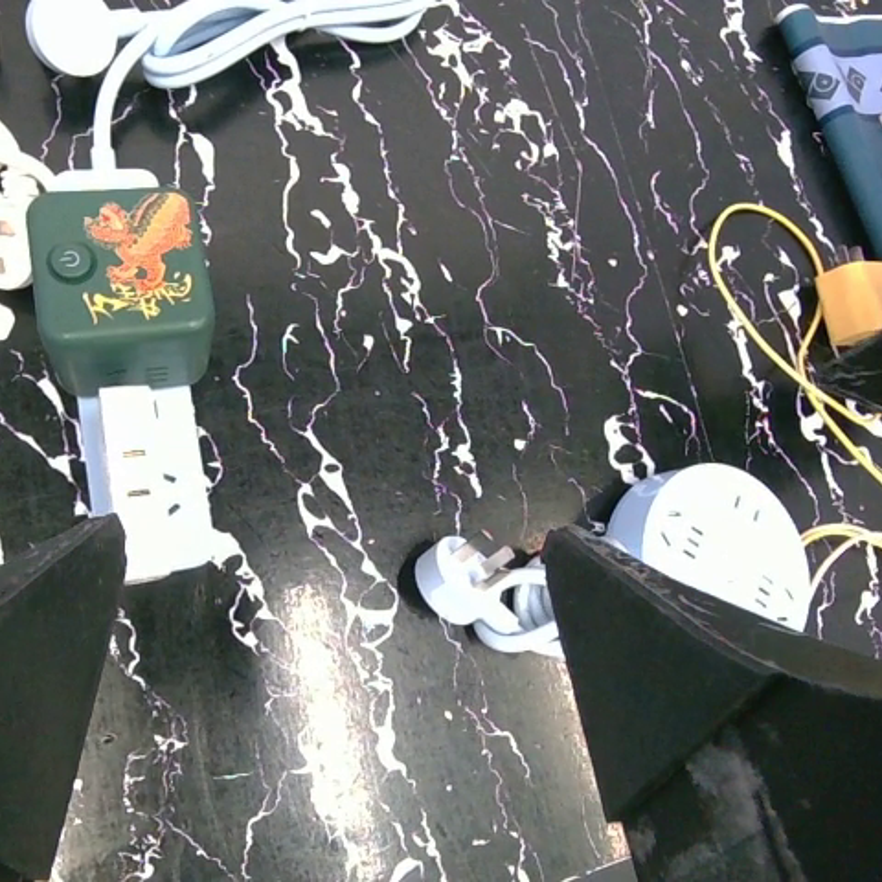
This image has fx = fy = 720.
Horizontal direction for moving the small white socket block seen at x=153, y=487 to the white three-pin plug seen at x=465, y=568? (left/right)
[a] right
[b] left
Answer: [a]
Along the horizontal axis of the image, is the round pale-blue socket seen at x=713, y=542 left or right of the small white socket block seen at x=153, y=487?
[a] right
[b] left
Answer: [a]
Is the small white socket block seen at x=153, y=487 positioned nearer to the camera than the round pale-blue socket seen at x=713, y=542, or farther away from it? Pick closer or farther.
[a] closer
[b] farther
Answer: [a]
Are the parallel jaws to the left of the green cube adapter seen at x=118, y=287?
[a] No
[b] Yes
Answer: [a]
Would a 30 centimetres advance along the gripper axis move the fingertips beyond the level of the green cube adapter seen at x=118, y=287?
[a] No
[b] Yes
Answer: [b]
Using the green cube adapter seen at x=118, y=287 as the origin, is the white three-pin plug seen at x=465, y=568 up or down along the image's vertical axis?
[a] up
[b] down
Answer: [b]
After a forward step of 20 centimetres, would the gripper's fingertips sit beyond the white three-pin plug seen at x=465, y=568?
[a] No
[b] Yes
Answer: [b]
